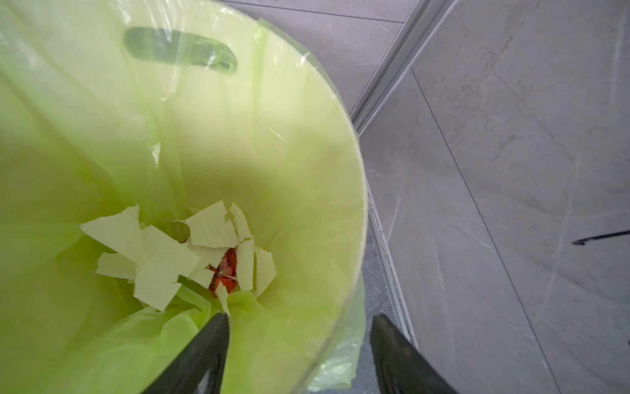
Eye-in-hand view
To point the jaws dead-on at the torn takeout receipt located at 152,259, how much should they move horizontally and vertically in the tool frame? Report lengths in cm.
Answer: 17.9 to the left, 8.7 down
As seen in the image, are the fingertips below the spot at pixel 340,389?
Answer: no
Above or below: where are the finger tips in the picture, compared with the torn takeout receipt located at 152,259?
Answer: below
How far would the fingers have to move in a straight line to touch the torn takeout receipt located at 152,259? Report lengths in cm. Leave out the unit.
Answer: 24.1
